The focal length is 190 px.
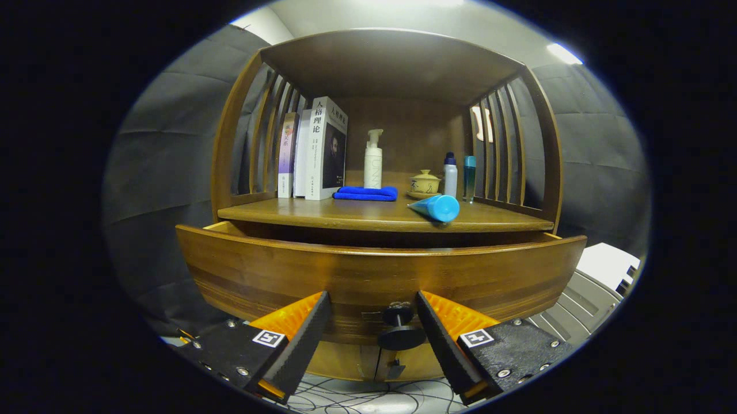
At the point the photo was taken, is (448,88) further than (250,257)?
Yes

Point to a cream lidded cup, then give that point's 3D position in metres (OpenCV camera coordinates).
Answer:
[424,181], at (0.123, -0.088, 0.423)

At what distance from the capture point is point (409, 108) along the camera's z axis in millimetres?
503

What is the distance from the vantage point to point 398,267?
0.426ft

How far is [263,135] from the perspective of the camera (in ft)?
1.096

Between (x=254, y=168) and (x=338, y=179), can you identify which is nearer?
(x=254, y=168)

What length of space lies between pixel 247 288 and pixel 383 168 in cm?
49.6

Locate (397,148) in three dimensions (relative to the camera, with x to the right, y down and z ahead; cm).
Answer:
(7.7, -23.1, 53.3)

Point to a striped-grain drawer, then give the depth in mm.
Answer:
(368, 271), 131 mm

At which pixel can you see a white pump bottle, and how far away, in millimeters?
[373,160], 449 millimeters

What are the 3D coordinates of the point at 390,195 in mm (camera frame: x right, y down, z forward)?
(38, -46, 394)

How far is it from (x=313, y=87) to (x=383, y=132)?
0.892 feet

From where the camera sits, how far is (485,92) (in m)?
0.342

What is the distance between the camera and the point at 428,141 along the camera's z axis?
0.523m

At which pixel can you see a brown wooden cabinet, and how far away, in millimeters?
(228, 132), 205 millimeters

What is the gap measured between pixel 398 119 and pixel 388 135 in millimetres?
72

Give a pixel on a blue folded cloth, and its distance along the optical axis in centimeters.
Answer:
(365,194), 40.0 centimeters

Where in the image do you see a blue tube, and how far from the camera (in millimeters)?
(436, 207), 196 millimeters

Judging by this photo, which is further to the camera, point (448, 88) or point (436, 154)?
point (436, 154)

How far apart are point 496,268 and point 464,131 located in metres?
0.558

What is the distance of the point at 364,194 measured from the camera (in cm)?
40.0

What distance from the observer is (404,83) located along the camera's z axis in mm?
386

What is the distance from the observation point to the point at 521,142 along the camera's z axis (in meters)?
0.259
